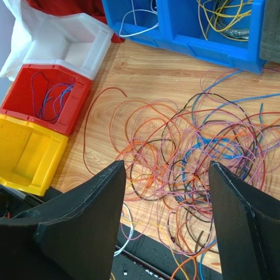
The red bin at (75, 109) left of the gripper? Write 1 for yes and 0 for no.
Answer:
1
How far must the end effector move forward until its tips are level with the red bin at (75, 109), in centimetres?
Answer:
27.3 centimetres or so.
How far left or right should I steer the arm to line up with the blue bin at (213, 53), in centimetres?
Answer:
For the blue bin at (213, 53): 6.6 centimetres right.
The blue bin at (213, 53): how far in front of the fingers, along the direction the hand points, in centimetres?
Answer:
24.0 centimetres along the approach axis.
